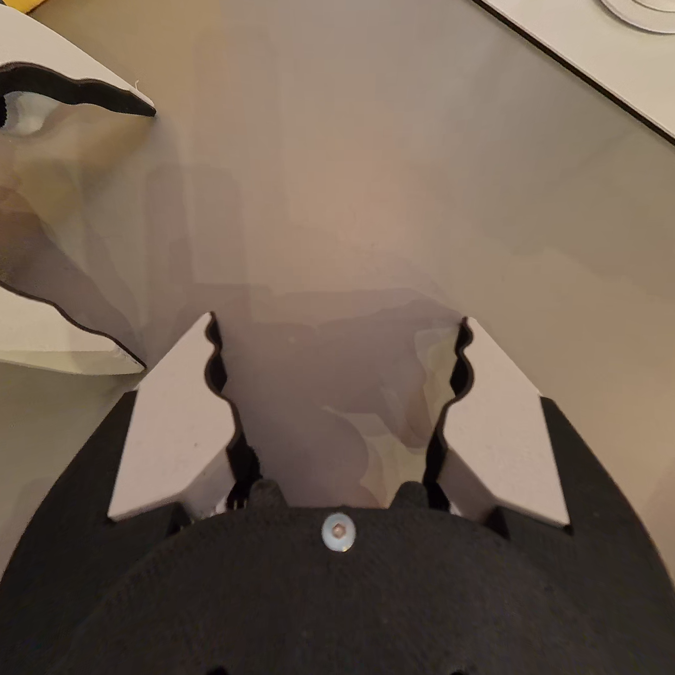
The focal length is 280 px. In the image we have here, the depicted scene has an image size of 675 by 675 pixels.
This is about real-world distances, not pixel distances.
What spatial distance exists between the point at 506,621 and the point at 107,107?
0.242 metres

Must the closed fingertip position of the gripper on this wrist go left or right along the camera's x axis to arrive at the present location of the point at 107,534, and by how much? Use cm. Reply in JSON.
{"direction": "left", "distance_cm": 4.3}

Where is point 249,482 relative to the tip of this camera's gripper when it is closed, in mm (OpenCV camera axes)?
(-42, 83, -19)

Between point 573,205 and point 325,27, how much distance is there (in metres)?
0.186

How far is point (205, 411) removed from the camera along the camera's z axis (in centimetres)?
7.7

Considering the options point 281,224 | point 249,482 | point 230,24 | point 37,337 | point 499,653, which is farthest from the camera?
point 230,24

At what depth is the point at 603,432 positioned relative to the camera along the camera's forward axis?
5.44 inches

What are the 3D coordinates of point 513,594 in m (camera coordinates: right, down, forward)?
(0.027, 0.039, 0.043)

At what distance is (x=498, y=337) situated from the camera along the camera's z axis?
0.146 meters

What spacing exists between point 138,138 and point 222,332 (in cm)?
12.7

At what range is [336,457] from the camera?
0.136m

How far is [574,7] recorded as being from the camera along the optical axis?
176mm

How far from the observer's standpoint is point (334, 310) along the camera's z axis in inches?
5.85

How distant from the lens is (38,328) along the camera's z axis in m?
0.105

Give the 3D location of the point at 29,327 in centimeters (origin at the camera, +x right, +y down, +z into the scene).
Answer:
(-11.2, -0.4, 10.3)

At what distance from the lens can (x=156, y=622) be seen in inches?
1.57

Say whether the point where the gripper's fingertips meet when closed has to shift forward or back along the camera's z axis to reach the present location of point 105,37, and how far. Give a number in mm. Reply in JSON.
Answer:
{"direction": "forward", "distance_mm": 23}

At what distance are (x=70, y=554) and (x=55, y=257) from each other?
6.58 inches

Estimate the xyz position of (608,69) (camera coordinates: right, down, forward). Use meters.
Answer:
(0.161, -0.160, 0.169)

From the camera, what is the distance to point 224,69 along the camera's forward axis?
172mm

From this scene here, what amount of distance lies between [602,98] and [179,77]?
0.836 ft

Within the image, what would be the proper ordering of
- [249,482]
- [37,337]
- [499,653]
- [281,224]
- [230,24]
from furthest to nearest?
[230,24] → [281,224] → [249,482] → [37,337] → [499,653]

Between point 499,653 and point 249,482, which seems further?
point 249,482

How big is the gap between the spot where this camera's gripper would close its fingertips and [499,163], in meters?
0.127

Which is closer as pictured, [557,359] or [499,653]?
[499,653]

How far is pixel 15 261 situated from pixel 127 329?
0.074 meters

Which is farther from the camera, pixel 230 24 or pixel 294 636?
pixel 230 24
